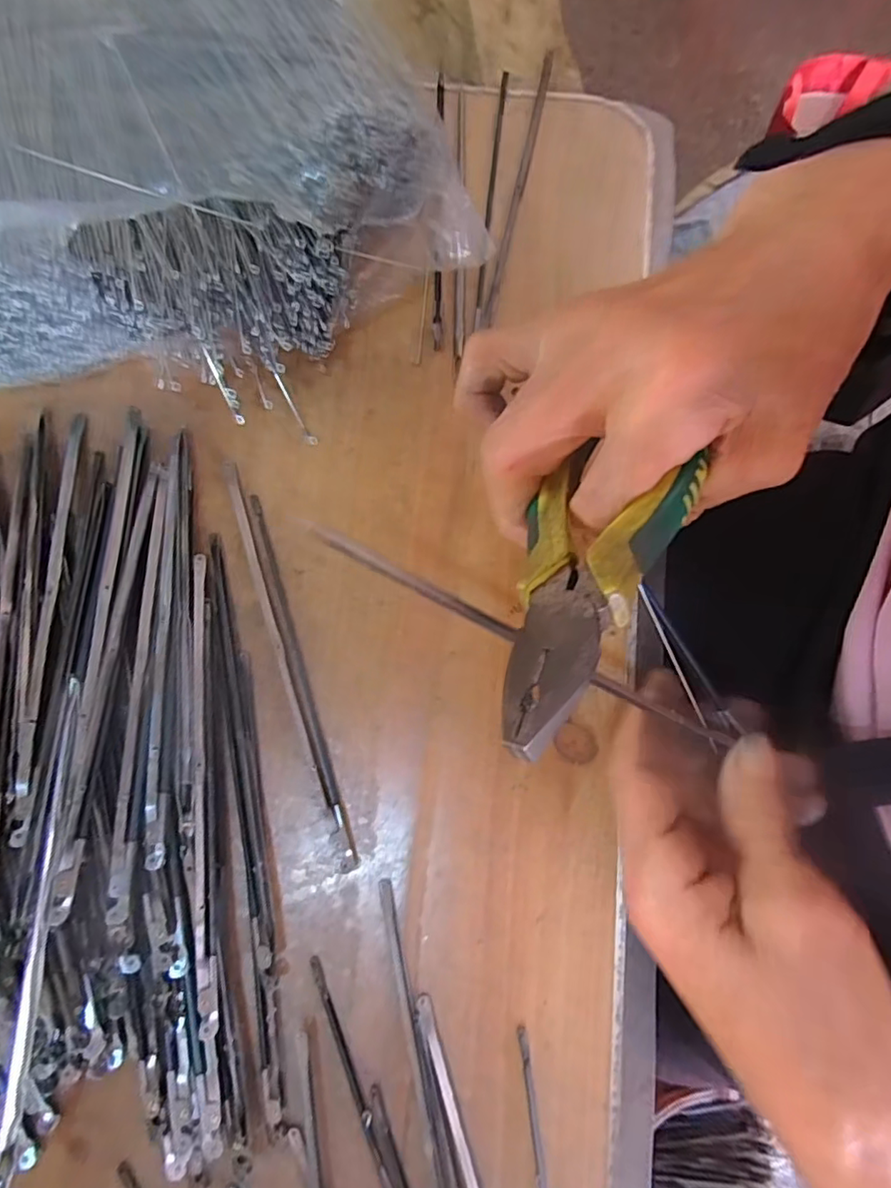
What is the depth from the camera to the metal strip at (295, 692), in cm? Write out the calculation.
Opposite edges: (236, 467), (349, 872)
Real size across the view ≈ 18.7 cm
Size in pixels = √((349 - 236)² + (872 - 467)²) = 420 px
Focal length ≈ 570 px
Depth = focal length · real size / size in pixels = 570 · 18.7 / 420 = 25.4 cm
